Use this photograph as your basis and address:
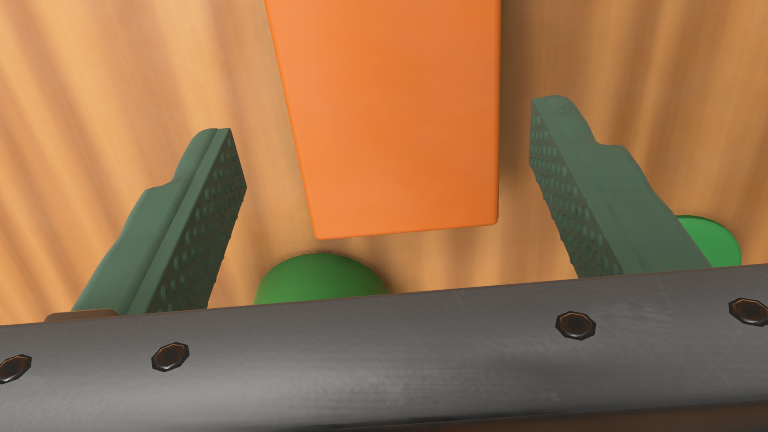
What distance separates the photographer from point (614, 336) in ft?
0.226

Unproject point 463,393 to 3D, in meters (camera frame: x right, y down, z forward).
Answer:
(0.009, 0.020, 0.064)

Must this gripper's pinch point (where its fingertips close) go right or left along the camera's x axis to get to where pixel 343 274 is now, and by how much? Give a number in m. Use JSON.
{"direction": "left", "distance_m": 0.024}

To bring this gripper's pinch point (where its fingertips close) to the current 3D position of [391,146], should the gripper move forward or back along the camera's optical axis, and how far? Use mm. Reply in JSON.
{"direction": "forward", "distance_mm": 105}

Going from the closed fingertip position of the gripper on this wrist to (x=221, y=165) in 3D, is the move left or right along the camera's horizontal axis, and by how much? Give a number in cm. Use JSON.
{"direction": "left", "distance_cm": 4.1}

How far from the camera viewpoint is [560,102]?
149mm

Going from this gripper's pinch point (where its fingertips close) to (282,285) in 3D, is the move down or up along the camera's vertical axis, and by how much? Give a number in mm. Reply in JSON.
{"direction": "down", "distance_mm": 61}

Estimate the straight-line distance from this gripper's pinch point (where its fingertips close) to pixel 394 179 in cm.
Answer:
11.6

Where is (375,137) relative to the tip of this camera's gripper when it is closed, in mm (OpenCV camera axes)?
(-4, -16, 103)

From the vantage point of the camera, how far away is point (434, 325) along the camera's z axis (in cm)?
7.3

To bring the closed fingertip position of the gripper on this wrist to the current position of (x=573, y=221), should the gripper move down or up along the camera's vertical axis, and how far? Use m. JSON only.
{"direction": "down", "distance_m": 0.021}

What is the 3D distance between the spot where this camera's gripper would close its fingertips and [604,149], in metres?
0.060

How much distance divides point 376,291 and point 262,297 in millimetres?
68

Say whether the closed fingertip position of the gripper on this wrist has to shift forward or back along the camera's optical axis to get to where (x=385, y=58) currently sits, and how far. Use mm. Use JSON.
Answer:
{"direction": "forward", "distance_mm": 81}

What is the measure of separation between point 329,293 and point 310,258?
0.033m

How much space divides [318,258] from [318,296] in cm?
3.4

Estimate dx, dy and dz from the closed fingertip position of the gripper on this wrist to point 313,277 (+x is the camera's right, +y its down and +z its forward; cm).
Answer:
(-4.1, 5.6, 17.8)

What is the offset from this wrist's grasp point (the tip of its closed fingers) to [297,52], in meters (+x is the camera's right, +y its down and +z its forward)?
(-0.036, -0.048, 0.079)

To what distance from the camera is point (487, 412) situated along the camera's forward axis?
0.064m

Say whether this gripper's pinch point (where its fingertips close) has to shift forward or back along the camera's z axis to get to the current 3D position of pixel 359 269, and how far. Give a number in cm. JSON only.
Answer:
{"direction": "forward", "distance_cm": 19.5}
